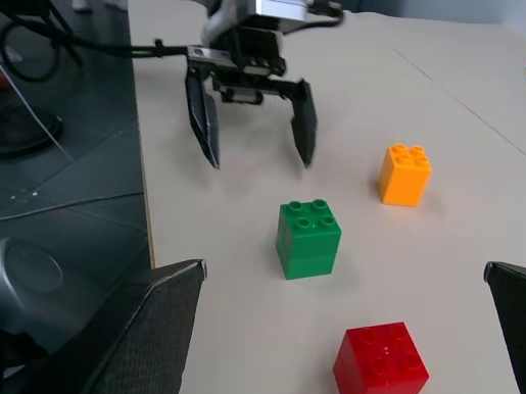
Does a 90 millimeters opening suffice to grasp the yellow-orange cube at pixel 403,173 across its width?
yes
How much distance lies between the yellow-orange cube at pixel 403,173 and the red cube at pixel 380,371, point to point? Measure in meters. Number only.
0.178
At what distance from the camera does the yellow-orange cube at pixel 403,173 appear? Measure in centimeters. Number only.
31.2
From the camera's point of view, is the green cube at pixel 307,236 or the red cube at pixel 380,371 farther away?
green cube
